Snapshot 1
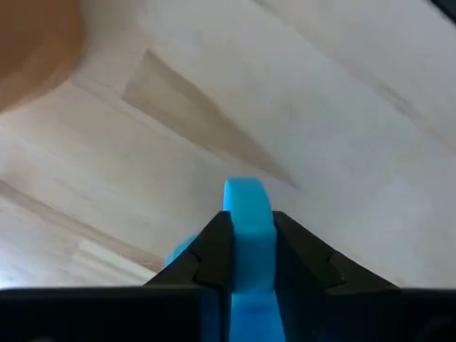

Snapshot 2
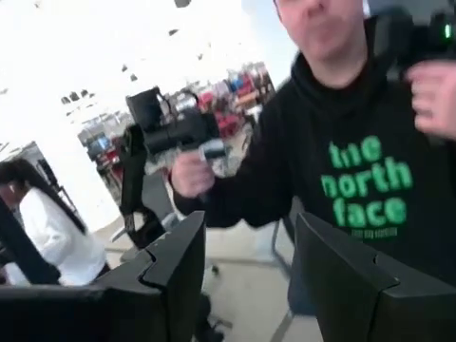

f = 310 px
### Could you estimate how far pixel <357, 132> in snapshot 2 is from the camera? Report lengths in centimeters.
50.5

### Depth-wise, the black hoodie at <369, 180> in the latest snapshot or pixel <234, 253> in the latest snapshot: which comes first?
black hoodie at <369, 180> in the latest snapshot

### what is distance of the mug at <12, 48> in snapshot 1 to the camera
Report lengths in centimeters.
9.8

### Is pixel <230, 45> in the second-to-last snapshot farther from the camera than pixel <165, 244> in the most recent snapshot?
Yes.

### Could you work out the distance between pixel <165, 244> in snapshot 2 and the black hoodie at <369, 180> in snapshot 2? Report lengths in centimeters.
50.5

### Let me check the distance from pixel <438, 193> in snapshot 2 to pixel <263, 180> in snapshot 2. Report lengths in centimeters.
30.2

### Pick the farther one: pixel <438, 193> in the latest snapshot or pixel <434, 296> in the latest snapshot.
pixel <438, 193> in the latest snapshot

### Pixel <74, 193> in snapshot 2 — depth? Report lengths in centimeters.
369.4

